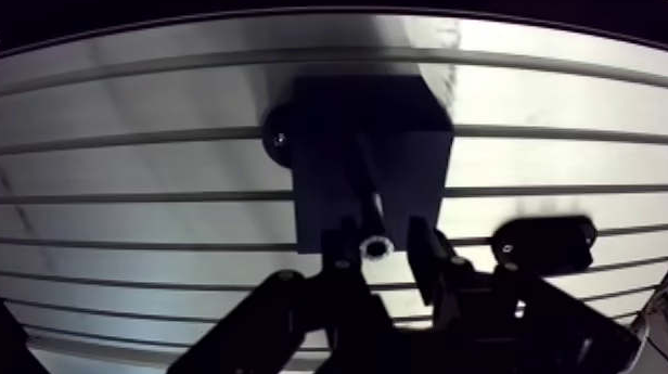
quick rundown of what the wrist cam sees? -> A dark gripper reaches in from the bottom edge, with a rod that has a bright ring-shaped end near its jaws. Behind it is a large dark boxy block on a pale, grooved surface, and a smaller dark rounded piece sits off to the right. The lighting is uneven, brighter on the right side.
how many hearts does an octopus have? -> An octopus has three hearts.
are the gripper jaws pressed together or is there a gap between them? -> There's a gap between the jaws.
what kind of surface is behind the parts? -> It's a pale, light-coloured surface with parallel grooves running across it.
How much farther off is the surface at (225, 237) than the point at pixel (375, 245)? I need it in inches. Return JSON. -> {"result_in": 5.1}
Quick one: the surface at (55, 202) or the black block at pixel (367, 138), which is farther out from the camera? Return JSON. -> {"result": "surface at (55, 202)"}
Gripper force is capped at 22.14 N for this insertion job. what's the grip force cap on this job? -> 22.14 N
